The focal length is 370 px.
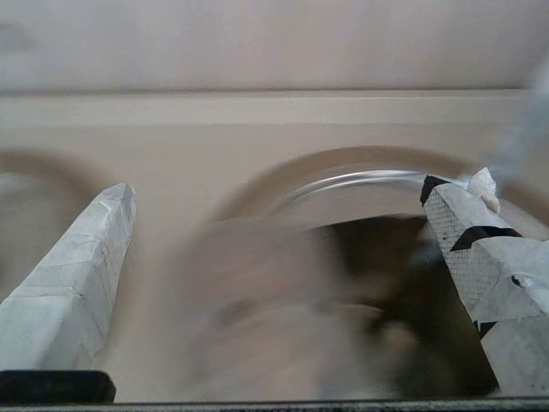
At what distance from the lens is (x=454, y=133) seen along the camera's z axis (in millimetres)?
369

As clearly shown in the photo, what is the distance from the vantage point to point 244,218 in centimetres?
29.1

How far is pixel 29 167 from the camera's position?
0.333m

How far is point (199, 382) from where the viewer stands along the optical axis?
213mm

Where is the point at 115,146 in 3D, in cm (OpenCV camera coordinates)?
(-15.9, -5.9, 35.7)

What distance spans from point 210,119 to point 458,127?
0.248m

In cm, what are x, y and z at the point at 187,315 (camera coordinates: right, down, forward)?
(-5.8, 7.2, 24.0)

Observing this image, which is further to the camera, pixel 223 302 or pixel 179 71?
pixel 179 71

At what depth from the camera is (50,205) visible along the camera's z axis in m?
0.301

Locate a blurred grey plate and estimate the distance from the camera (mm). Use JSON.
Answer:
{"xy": [253, 286], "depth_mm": 254}

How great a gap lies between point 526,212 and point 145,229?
0.302 m

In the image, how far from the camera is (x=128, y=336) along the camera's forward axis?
0.233 metres

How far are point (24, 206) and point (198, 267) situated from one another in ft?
0.541

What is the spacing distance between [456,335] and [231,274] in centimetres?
14.9

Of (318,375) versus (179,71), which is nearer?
(318,375)

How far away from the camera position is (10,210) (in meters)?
0.291

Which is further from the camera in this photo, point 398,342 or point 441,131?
point 441,131

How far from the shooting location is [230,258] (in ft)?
0.878
